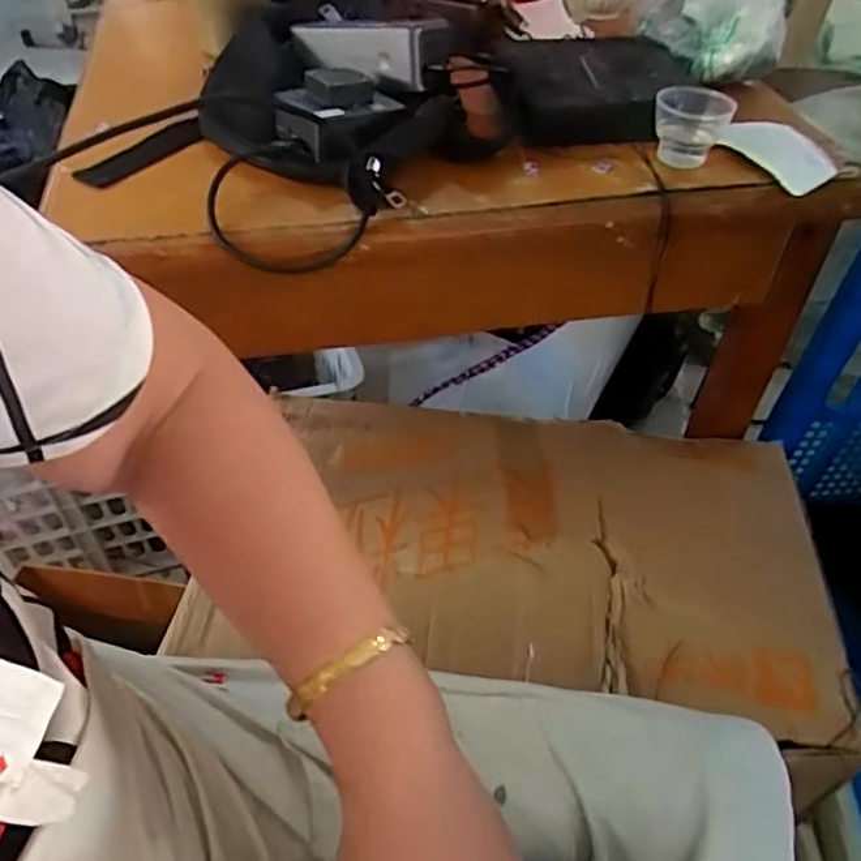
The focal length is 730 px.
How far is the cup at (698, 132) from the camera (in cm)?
55.8
